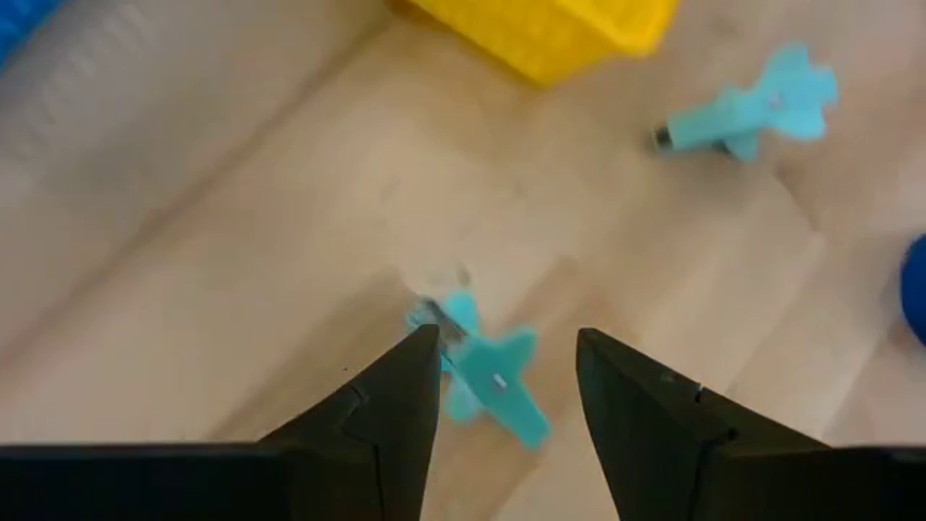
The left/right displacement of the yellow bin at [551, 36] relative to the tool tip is 0.6 in to the right.
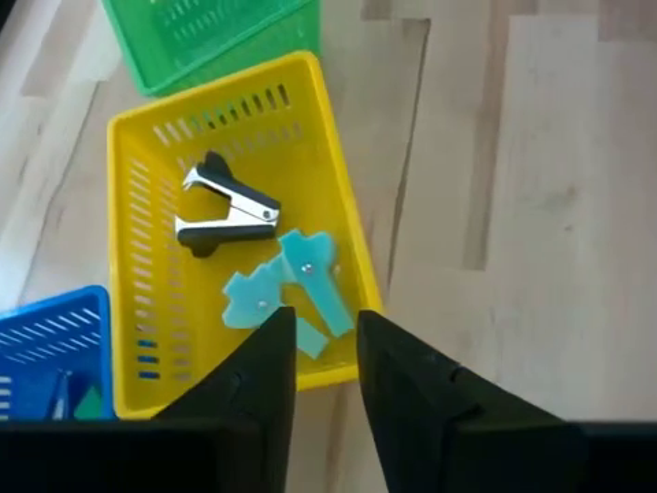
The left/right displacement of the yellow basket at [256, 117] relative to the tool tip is 1.0 in to the left.
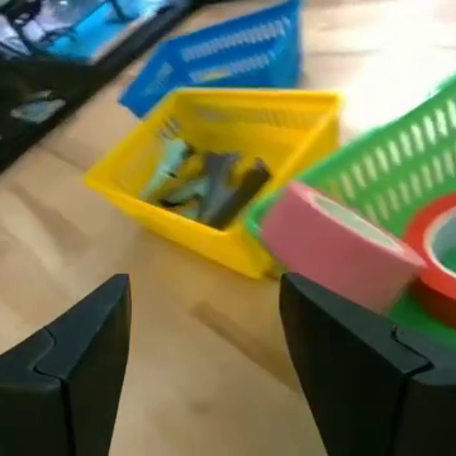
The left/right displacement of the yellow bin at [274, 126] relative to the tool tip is 2.2 in to the right.
